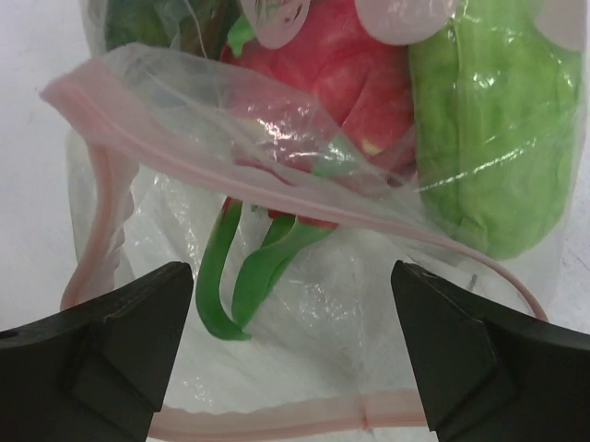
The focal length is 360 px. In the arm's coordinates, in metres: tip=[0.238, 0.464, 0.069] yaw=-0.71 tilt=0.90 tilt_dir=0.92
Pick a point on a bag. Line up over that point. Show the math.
Bag: at (289, 244)
Where the gripper would land: (302, 260)
Error right in the image ≈ -0.003 m
Error up in the image ≈ 0.010 m
Image right, in the arm's axes = (cos(yaw), sin(yaw)) = (cos(-0.71), sin(-0.71)) = (0.758, -0.652)
Image up, in the arm's axes = (-sin(yaw), cos(yaw)) = (0.652, 0.758)
Move = error right × image right + error up × image up = -0.003 × (0.758, -0.652) + 0.010 × (0.652, 0.758) = (0.004, 0.010) m
Target = tip + move = (0.238, 0.464) + (0.004, 0.010) = (0.242, 0.474) m
Length of the move = √(0.004² + 0.010²) = 0.011 m
Lined up already (within 0.02 m)? 0.011 < 0.02, so yes
